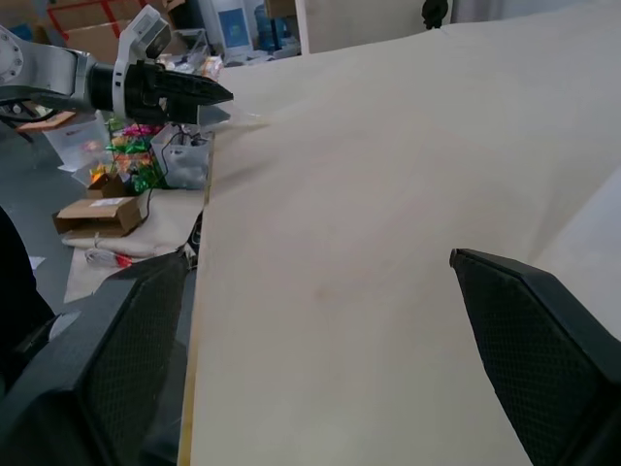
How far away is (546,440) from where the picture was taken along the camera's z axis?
0.216 feet

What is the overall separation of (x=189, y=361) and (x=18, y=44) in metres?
0.330

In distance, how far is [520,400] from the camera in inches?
2.86

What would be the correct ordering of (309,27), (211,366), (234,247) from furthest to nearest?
(309,27) > (234,247) > (211,366)

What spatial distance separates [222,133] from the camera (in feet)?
1.486

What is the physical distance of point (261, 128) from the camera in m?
0.454

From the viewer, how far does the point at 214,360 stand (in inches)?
8.68

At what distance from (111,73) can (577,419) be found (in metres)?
0.437

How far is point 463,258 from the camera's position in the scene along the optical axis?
9.9 centimetres

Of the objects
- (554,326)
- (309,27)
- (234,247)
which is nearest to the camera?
(554,326)

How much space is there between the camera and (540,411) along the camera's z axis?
0.067 metres

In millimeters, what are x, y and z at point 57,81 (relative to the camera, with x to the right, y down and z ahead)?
(-235, -144, 360)

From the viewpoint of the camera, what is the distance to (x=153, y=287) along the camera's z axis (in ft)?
0.257

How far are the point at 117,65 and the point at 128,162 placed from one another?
1.020 m

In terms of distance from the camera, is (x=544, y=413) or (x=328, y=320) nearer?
(x=544, y=413)

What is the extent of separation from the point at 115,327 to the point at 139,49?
1.283ft

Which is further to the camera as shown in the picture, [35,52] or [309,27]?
[309,27]

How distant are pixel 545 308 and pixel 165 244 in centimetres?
110.9

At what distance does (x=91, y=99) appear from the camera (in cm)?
38.1

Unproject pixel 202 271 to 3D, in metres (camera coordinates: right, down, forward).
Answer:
(-0.074, 0.028, 0.277)

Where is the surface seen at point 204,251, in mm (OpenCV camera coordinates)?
(-77, 15, 294)

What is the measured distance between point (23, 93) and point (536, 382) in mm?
448
